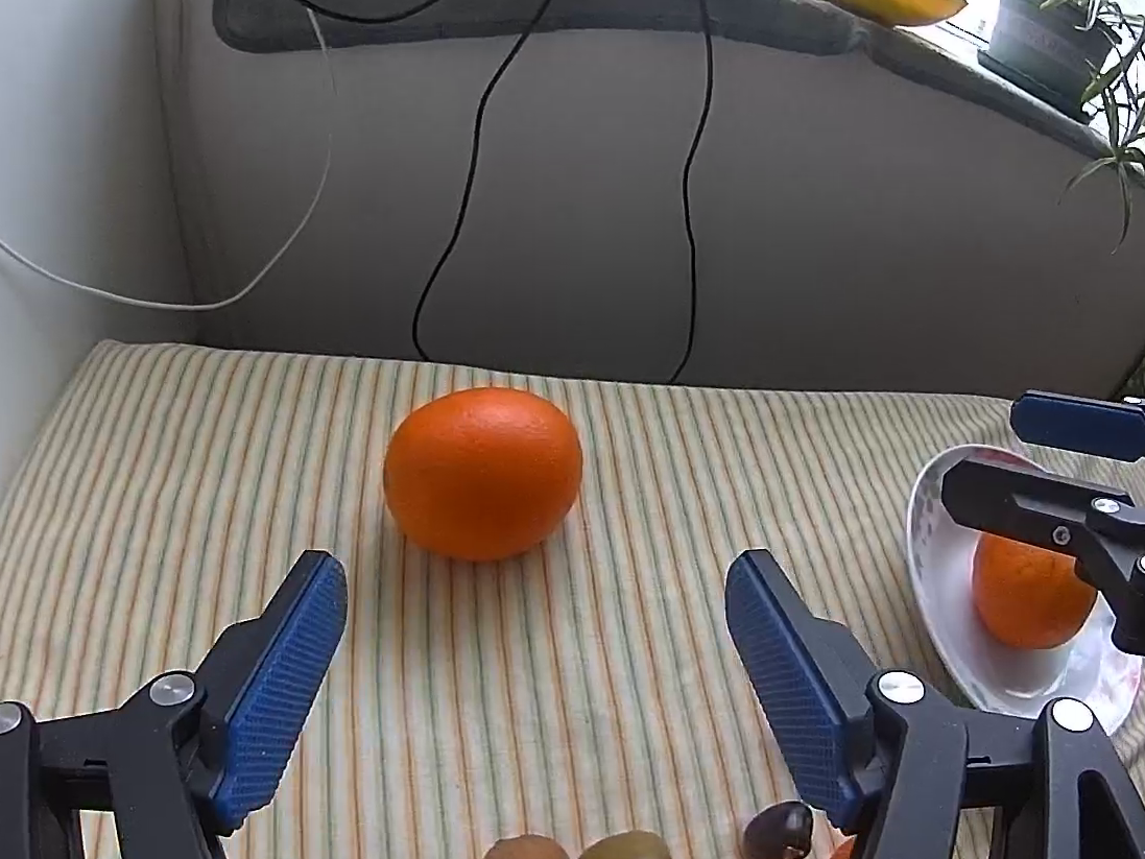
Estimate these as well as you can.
[request] From the camera, how far is the large orange at column 482, row 468? (Unit: mm) A rough figure will do.
[reply] Close to 215 mm.
[request] Quick check: width of the large orange at column 482, row 468? (Unit: mm) A rough figure will do.
[reply] It measures about 72 mm.
[request] Find the real distance, not the image one, between the large orange at column 482, row 468 and the small orange fruit at column 1032, row 599. (Unit: mm) A rough figure will do.
[reply] It's about 237 mm.
